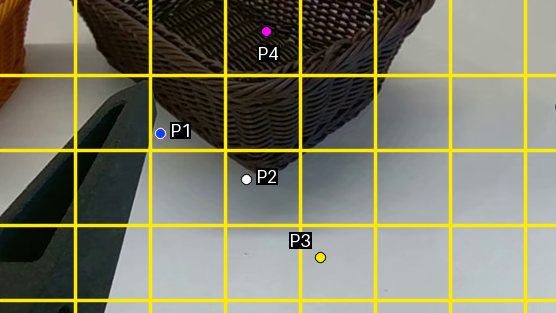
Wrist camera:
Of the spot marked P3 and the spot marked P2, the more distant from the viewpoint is the spot marked P2.
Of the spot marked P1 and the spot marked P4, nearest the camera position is the spot marked P1.
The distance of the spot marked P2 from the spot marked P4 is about 19.4 centimetres.
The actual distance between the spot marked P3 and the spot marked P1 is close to 17.6 centimetres.
